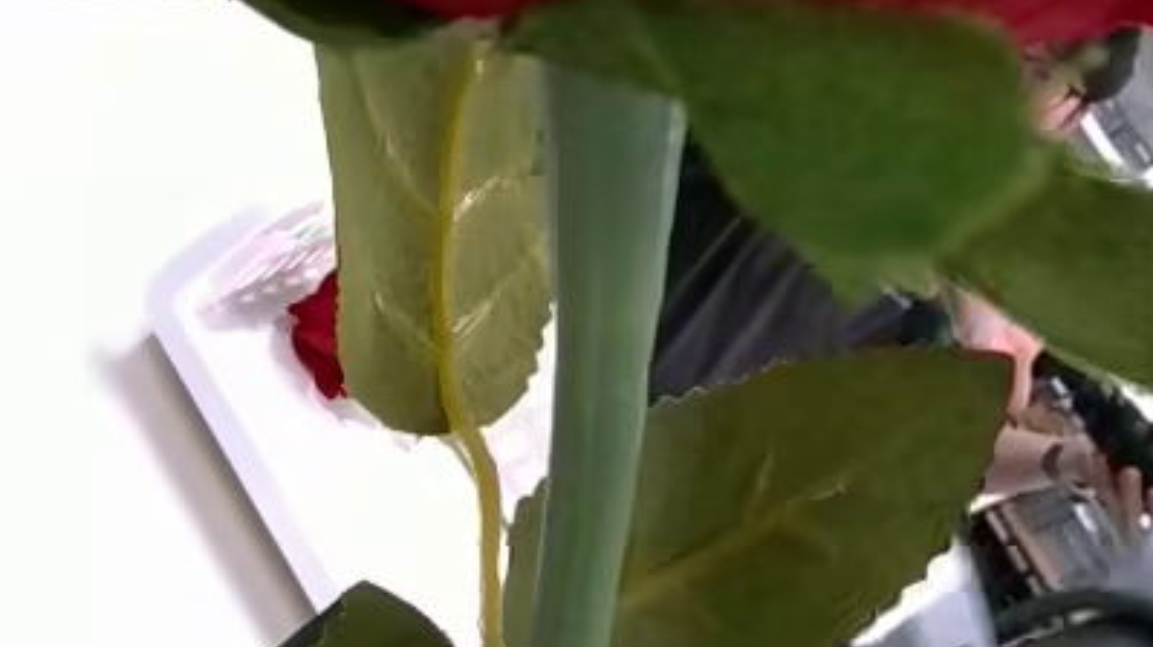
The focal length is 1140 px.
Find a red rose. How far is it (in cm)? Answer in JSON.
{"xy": [313, 327], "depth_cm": 71.2}
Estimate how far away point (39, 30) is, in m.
0.70
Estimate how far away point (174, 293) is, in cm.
60.5
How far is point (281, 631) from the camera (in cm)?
59.4
